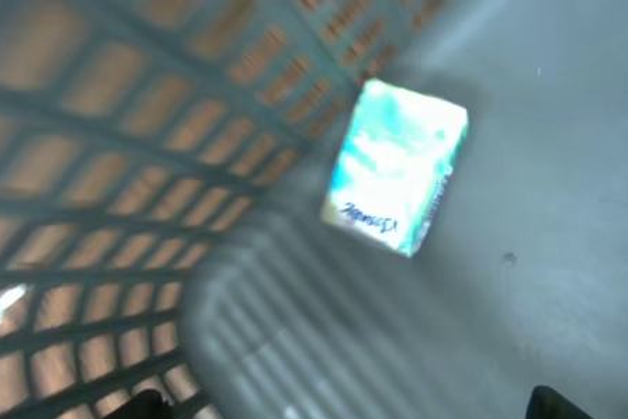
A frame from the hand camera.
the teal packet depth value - 221 mm
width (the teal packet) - 55 mm
